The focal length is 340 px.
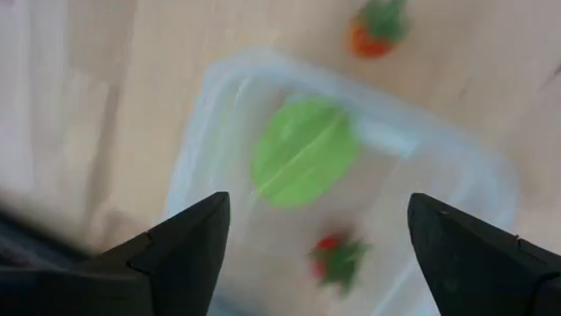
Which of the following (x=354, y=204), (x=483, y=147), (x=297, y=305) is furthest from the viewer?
(x=297, y=305)

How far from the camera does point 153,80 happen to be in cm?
24.0

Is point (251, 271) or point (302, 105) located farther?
point (251, 271)

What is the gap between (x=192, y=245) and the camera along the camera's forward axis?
77 millimetres

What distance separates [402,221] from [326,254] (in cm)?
6.2

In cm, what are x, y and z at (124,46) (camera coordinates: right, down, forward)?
(-11.1, -7.9, 23.6)

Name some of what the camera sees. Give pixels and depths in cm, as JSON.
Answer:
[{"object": "red berry", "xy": [337, 257], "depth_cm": 24.6}]

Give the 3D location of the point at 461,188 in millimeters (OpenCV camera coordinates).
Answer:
(113, 19, 205)

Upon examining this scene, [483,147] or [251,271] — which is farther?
[251,271]

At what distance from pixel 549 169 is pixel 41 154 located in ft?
1.26

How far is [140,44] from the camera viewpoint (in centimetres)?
23.3

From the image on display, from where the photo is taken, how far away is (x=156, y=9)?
0.22 metres

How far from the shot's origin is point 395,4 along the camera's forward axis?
177mm

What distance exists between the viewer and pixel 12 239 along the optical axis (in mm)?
318

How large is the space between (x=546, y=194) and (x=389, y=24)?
0.14 meters

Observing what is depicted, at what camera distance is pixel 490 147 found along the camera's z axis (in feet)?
0.63

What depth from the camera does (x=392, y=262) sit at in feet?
0.77

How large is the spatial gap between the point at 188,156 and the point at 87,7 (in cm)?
12.5
